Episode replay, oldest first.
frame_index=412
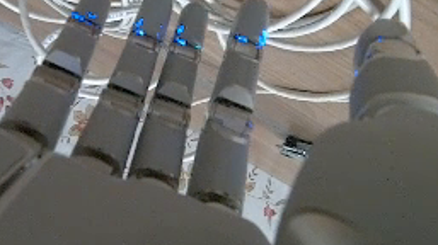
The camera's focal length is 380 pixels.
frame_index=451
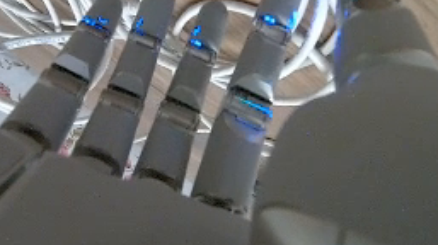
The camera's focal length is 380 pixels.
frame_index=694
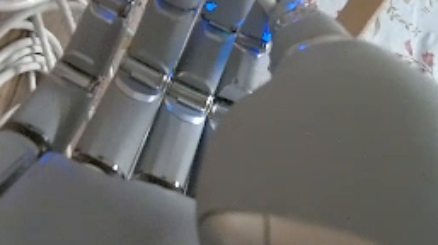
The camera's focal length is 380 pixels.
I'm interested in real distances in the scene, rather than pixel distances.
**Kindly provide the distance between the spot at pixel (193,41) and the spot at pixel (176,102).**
Approximately 1.9 centimeters.

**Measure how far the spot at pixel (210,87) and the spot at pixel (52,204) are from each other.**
About 6.7 centimeters.

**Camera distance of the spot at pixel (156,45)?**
11.6 centimeters.

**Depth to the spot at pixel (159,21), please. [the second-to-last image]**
Estimated at 14.1 centimeters.

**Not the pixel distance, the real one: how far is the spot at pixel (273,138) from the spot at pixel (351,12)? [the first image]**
Roughly 32.8 centimeters in a straight line.

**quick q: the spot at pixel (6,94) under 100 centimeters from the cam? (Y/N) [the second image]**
Y.

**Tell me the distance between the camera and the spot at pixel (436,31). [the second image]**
The depth is 16.6 centimeters.

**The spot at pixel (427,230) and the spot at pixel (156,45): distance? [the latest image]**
My estimate is 8.7 centimeters.

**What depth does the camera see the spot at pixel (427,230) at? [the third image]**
Roughly 4.9 centimeters from the viewpoint.

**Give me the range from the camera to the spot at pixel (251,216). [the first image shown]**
Depth: 78.0 centimeters.

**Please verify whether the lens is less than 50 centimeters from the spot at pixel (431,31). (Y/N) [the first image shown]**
Y.

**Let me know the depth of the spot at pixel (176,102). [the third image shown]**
The camera is 12.0 centimeters from the spot at pixel (176,102).

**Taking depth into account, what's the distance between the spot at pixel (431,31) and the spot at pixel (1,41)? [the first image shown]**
They're about 63.6 centimeters apart.

